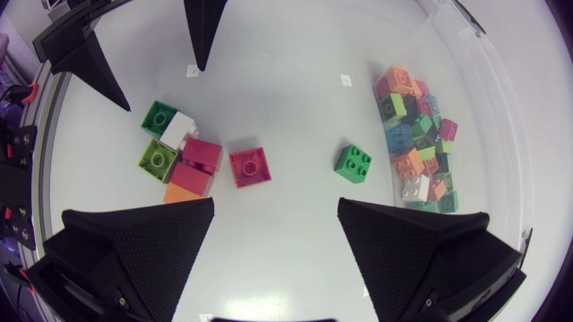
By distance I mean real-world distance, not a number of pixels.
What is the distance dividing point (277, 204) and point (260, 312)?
0.126 m

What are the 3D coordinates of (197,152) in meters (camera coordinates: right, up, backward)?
(-0.069, -0.001, -0.164)

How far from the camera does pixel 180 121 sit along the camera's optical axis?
0.167 m

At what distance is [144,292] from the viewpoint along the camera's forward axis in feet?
0.140

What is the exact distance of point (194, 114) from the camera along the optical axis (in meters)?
0.202

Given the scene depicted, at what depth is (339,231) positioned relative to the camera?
0.207m

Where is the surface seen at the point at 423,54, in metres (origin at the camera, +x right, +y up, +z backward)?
(0.156, 0.104, -0.159)

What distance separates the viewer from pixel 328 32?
27.6 centimetres

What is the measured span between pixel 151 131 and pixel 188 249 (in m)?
0.137

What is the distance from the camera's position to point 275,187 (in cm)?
20.4

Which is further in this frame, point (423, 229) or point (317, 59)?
point (317, 59)

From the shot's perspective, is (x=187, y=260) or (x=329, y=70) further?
(x=329, y=70)

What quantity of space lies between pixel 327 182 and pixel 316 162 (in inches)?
1.01

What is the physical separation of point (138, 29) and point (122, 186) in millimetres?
228

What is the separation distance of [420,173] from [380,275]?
6.79 inches

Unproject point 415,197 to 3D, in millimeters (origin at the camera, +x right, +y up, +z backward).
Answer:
(158, -53, -191)

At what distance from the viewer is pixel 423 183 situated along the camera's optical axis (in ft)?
0.586

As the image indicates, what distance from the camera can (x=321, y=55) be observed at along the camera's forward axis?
0.260 meters

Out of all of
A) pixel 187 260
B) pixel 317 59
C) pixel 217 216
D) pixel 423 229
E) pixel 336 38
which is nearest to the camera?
pixel 423 229

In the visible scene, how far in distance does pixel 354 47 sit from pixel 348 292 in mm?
351

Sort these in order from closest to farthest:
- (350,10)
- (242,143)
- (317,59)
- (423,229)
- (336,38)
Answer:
(423,229), (242,143), (317,59), (336,38), (350,10)

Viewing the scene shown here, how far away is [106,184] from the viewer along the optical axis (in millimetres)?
161

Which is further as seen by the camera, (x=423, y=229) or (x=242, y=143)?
(x=242, y=143)
